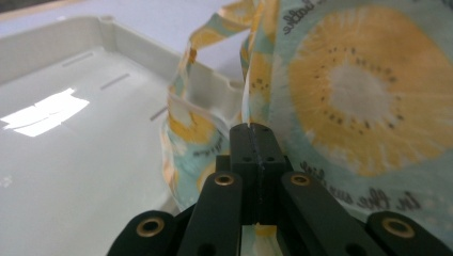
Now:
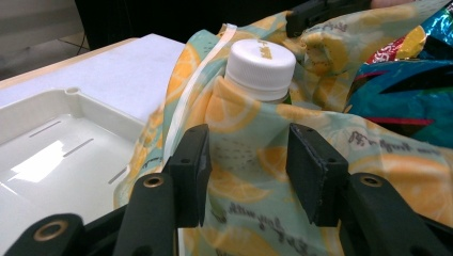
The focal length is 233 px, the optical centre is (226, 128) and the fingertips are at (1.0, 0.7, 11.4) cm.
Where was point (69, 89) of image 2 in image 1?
[104, 16]
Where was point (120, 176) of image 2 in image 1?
[161, 113]
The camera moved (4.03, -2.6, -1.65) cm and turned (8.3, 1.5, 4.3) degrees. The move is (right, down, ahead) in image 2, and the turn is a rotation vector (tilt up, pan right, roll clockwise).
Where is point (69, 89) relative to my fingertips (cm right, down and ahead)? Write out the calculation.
Match in image 1: (104, 16)
Lens distortion: small
Corrected for the turn = (104, 16) rotated by (-8.3, -1.5, -4.3) degrees = (96, 63)
Shift in x = 96 − 69 = 27 px
Pixels from centre = 96 − 226 = -130 px
Depth = (focal length × move right − pixels from centre × move ahead) ÷ shift = (233 × 4.03 − (-130) × (-1.65)) ÷ 27 = (938.99 − 214.5) ÷ 27 = 724.49 ÷ 27 = 26.8 cm
Right of the camera ≈ -18.2 cm
Down from the camera ≈ -4.6 cm
From the fingertips = (right, down, depth) − fingertips = (-18.2, -4.6, 26.8) − (1.0, 0.7, 11.4) = (-19.2, -5.3, 15.4) cm
Between the fingers? no
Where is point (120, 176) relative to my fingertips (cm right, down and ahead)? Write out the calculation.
Match in image 1: (161, 113)
Lens distortion: small
Corrected for the turn = (161, 113) rotated by (-8.3, -1.5, -4.3) degrees = (155, 152)
Shift in x = 155 − 120 = 35 px
Pixels from centre = 155 − 226 = -71 px
Depth = (focal length × move right − pixels from centre × move ahead) ÷ shift = (233 × 4.03 − (-71) × (-1.65)) ÷ 35 = (938.99 − 117.15) ÷ 35 = 821.84 ÷ 35 = 23.5 cm
Right of the camera ≈ -10.9 cm
Down from the camera ≈ 4.9 cm
From the fingertips = (right, down, depth) − fingertips = (-10.9, 4.9, 23.5) − (1.0, 0.7, 11.4) = (-11.9, 4.2, 12.1) cm
Between the fingers? no
